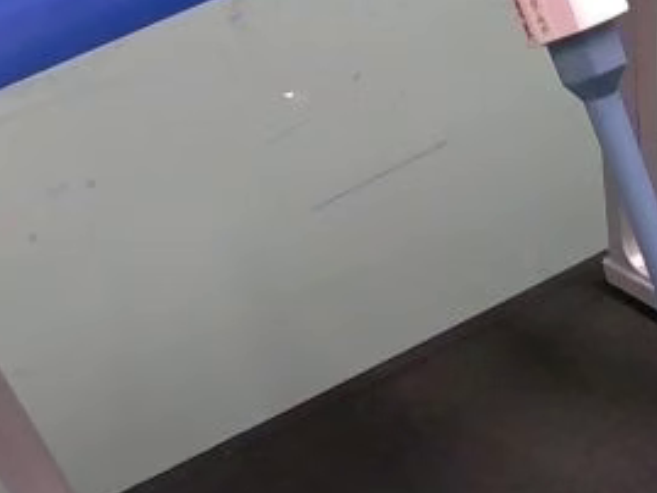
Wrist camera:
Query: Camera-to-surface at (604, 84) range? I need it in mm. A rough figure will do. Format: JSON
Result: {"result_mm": 250}
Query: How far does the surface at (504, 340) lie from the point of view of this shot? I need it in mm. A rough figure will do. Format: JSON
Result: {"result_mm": 423}
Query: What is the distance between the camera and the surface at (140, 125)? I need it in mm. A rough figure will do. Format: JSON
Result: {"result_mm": 648}
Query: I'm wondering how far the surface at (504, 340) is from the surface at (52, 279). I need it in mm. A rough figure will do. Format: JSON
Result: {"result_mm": 354}
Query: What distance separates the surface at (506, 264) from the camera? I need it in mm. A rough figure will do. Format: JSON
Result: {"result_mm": 756}
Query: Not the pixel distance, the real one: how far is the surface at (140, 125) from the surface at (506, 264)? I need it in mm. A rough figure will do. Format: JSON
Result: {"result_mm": 298}
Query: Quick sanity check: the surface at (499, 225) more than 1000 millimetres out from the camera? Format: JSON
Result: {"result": false}
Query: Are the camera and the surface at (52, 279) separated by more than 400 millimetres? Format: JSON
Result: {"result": true}
